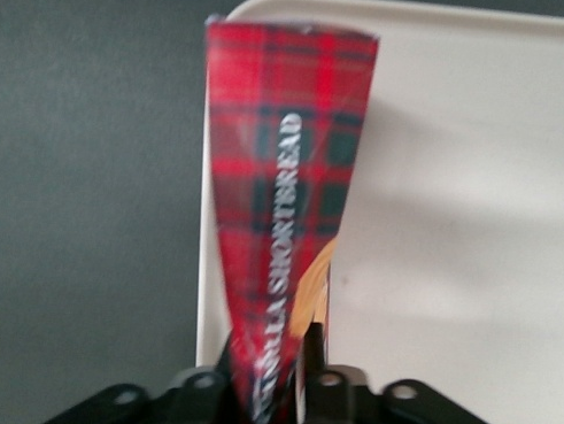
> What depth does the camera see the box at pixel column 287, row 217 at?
Around 4.0 inches.
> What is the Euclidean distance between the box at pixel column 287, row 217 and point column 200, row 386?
My estimate is 2.0 inches.
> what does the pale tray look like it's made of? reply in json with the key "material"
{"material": "plastic"}
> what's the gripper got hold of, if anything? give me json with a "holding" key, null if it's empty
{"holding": "red tartan shortbread package"}
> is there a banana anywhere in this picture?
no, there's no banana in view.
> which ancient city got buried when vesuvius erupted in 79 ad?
pompeii (and herculaneum too)
